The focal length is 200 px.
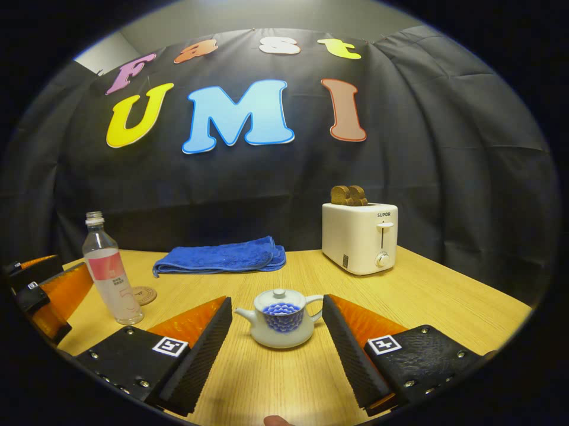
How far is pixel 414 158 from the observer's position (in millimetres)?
535

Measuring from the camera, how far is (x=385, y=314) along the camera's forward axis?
0.220 m

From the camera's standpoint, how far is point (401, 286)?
294 millimetres

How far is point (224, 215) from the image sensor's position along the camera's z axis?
21.71 inches

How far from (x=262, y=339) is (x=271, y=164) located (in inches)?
19.65

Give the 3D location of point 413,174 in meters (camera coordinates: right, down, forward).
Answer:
(0.460, -0.156, 0.544)

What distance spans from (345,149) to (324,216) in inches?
10.79

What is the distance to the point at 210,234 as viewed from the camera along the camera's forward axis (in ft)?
1.833

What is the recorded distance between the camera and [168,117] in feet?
1.573

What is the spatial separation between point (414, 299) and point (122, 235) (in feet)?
2.924

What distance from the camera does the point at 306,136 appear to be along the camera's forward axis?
0.549 metres

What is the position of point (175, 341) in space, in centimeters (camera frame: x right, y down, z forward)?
(-5.5, 7.4, 6.1)

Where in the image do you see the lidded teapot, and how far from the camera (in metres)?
[281, 322], 0.168 metres

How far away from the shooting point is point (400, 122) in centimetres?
54.4

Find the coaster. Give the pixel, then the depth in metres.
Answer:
[144, 295], 0.262 metres

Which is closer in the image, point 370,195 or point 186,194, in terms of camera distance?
point 186,194

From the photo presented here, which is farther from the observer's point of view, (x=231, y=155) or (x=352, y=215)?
(x=231, y=155)

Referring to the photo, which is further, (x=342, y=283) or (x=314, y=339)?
(x=342, y=283)

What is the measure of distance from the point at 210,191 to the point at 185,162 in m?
0.138
